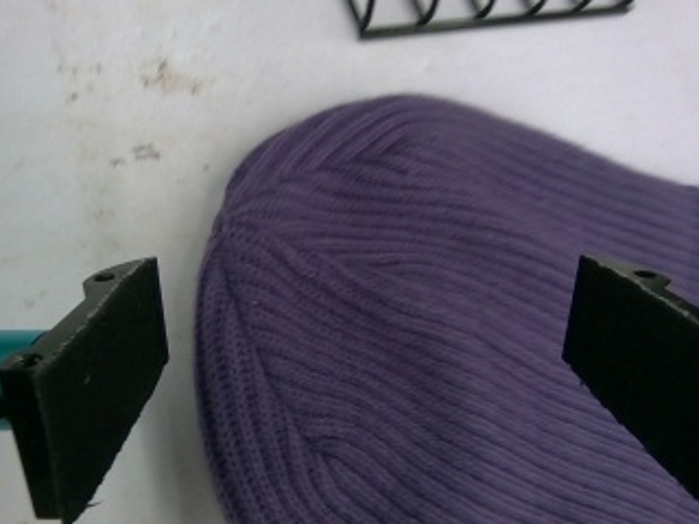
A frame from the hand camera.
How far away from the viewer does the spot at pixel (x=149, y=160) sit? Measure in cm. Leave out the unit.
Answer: 16
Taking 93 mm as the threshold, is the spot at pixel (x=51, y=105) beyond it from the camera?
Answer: Yes.
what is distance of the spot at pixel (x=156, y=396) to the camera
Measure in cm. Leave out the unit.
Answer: 14
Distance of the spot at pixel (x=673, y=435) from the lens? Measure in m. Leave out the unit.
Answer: 0.08
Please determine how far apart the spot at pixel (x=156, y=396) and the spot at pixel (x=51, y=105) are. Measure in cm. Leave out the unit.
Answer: 10
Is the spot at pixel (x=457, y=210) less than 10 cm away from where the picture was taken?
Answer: No.
